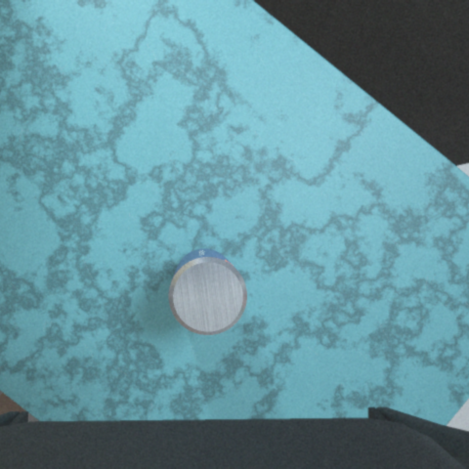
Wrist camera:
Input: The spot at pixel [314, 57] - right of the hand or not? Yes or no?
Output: Yes.
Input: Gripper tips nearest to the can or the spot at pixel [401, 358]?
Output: The can.
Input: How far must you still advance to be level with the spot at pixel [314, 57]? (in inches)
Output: 12.9 inches.
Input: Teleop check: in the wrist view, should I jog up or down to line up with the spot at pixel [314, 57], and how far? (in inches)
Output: Up: 9.9 inches.
